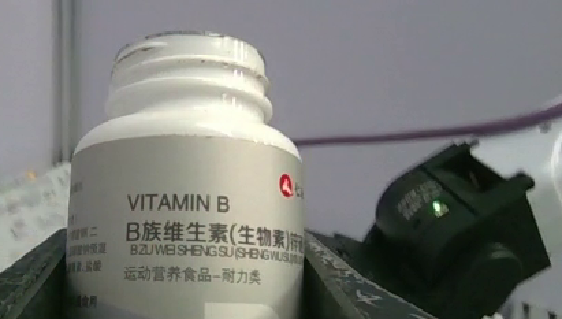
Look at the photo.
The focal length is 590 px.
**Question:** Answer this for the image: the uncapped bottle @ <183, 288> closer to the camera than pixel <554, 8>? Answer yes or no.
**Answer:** yes

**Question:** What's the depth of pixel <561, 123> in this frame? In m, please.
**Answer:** 0.343 m

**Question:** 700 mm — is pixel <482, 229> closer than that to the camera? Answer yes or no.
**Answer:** yes

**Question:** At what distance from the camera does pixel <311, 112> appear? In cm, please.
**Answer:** 83.5 cm

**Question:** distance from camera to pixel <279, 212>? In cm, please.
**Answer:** 11.2 cm

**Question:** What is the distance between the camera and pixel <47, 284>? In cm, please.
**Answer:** 10.5 cm

